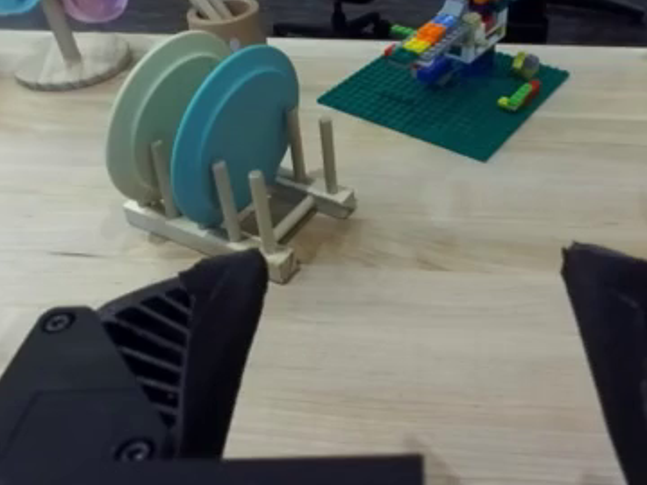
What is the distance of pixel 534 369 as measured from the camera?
1.111 ft

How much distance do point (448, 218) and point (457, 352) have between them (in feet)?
0.365

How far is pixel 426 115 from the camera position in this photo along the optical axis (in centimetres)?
52.5

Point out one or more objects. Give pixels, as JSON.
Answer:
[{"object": "rack", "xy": [245, 207]}]

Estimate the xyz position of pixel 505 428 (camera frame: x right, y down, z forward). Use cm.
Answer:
(8.9, 9.1, 31.5)

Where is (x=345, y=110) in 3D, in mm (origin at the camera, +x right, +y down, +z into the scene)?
(19, -109, 541)

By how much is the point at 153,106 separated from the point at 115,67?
0.846 ft

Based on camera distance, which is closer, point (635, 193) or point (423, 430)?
point (423, 430)

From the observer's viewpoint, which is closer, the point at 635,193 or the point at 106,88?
the point at 635,193

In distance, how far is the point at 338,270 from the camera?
40.6 centimetres

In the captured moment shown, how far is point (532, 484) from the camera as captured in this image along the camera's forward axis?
293 mm

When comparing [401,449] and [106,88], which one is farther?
[106,88]

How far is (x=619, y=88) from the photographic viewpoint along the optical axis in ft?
1.767

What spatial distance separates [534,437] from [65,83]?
490 millimetres

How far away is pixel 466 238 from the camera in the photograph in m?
0.418

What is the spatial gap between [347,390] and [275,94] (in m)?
0.180

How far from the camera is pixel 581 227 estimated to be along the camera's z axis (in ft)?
1.360

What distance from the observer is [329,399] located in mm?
339
